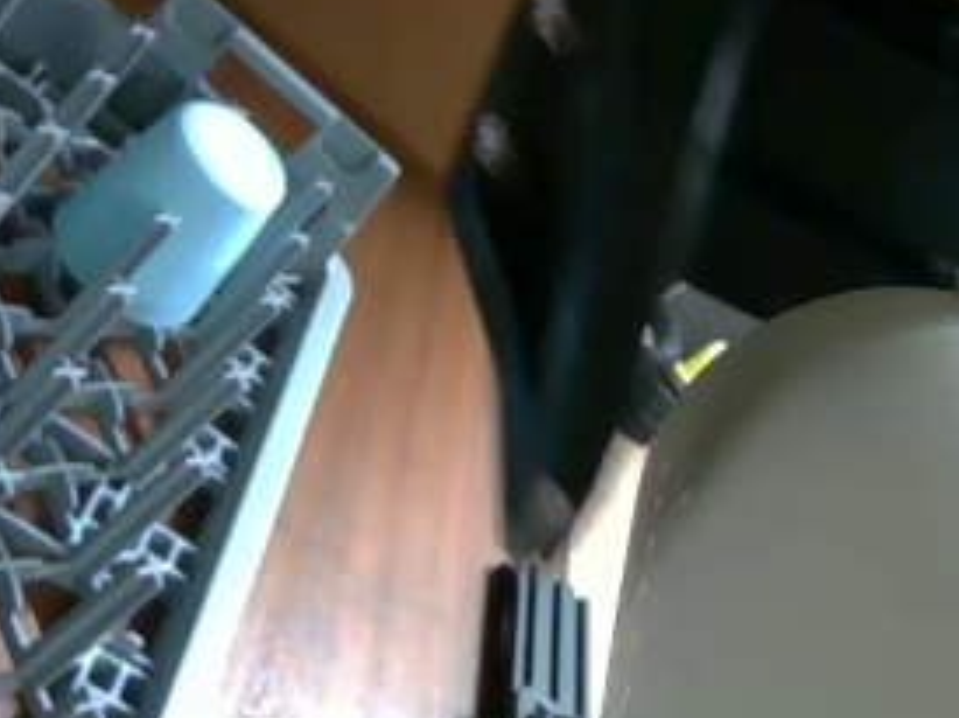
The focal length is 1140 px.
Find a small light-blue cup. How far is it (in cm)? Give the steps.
Position in the image: (166, 197)
Edge pixels: (119, 156), (230, 267)
Apparent size = sqrt((230 - 119)^2 + (267 - 156)^2) = 157 px
Physical size: about 6.6 cm
Distance = focal length * physical size / apparent size = 1140 * 6.6 / 157 = 47.9 cm
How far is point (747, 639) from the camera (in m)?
0.084
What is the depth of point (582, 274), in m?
0.110
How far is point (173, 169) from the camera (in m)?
0.485
